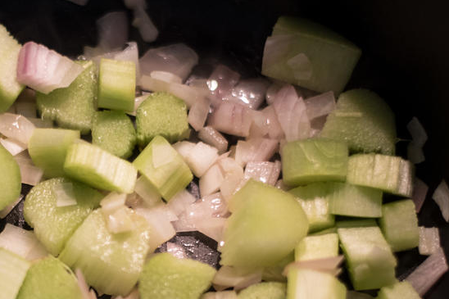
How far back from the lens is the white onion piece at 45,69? 8.3 in
